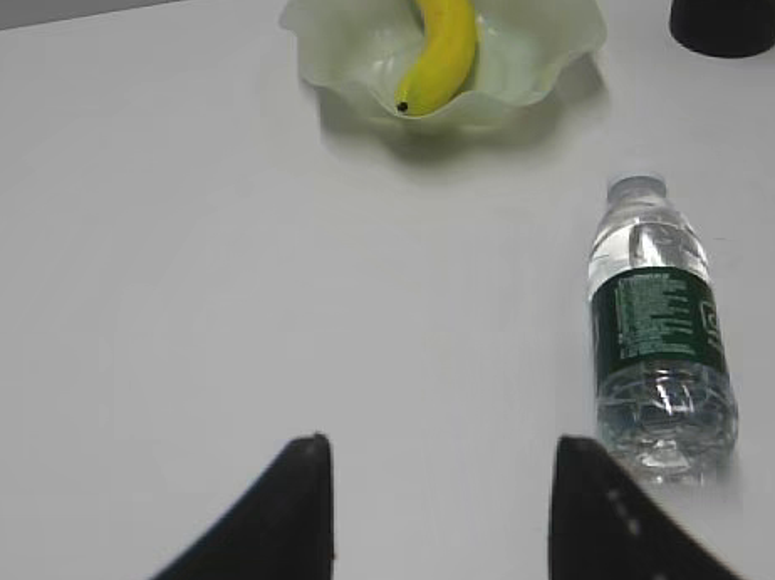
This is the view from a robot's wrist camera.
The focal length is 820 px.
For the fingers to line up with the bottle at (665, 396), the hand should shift 10 centimeters to the right.
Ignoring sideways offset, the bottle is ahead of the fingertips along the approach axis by 21 centimeters.
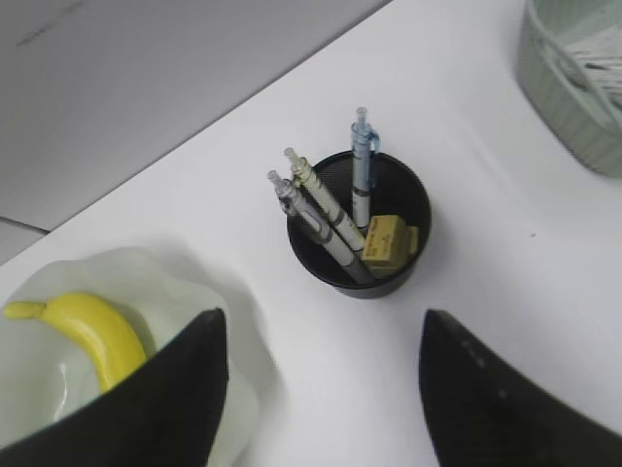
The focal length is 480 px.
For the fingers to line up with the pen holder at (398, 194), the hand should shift 5 centimeters to the right.
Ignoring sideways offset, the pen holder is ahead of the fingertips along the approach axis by 18 centimeters.
